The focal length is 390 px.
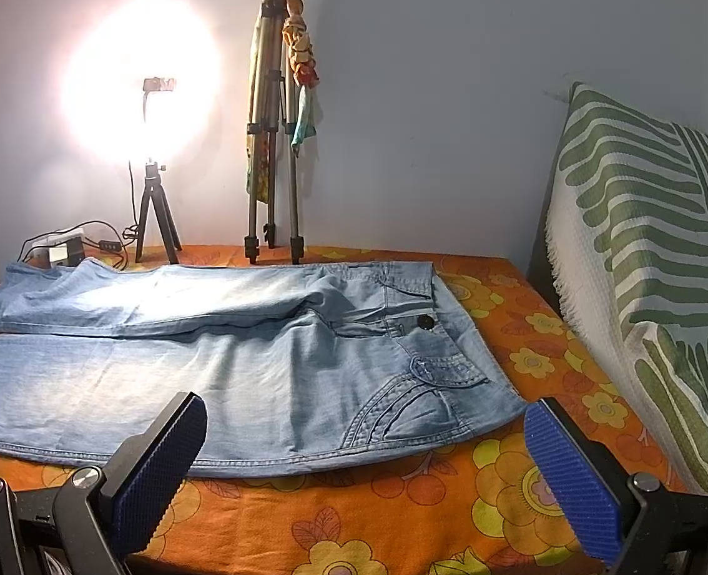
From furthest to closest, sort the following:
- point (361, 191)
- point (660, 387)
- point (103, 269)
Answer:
1. point (361, 191)
2. point (103, 269)
3. point (660, 387)

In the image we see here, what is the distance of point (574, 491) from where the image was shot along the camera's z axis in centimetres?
7.9

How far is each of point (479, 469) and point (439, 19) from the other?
699 millimetres

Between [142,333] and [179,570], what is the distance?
289 millimetres

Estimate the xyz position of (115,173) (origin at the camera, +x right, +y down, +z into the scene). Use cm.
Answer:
(-45.1, -21.9, 60.1)

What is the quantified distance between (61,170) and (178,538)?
0.715 meters

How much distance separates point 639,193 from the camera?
48.0cm

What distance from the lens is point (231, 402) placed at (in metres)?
0.330

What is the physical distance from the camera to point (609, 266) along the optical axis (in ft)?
1.725

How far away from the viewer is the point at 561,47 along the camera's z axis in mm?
574

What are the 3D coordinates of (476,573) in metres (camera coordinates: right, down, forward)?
(0.087, 0.203, 0.206)

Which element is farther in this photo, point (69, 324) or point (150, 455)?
point (69, 324)

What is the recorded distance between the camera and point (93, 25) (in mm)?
443

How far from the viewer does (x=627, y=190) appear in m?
0.492

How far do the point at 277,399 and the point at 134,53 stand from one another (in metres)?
0.621

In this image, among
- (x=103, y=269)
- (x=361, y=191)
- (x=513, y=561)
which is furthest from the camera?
(x=361, y=191)

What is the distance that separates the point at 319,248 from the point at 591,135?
1.893 ft

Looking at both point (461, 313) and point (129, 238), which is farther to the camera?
point (129, 238)

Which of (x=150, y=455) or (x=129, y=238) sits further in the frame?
(x=129, y=238)

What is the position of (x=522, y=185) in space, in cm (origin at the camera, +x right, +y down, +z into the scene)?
(35.4, -21.6, 73.1)

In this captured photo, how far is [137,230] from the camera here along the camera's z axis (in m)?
0.621

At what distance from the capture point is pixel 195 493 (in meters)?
0.248

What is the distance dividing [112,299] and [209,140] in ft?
1.094
